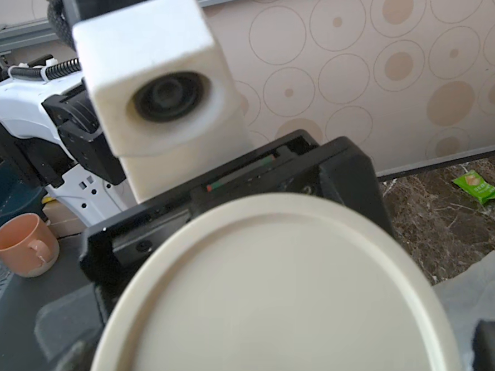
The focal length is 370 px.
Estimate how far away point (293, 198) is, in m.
0.094
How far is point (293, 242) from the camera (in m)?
0.092
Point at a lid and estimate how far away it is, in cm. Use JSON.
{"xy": [277, 350], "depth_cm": 8.5}
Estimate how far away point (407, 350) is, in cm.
8.2
